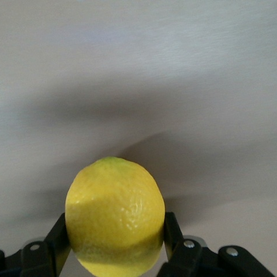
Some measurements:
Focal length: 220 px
* **estimated depth of point (76, 224):** 13.0cm
* **the small oval yellow lemon @ (115, 214) depth estimate:** 12.6cm
* **point (14, 216) vs point (213, 41) nearer camera:** Point (213, 41)
* **closer one (point (153, 254), point (214, 214)):** Point (153, 254)
* **distance camera to point (123, 110):** 15.7cm
* **Distance (the small oval yellow lemon @ (115, 214), point (214, 214)):** 9.0cm
* **camera range to point (243, 152):** 16.3cm
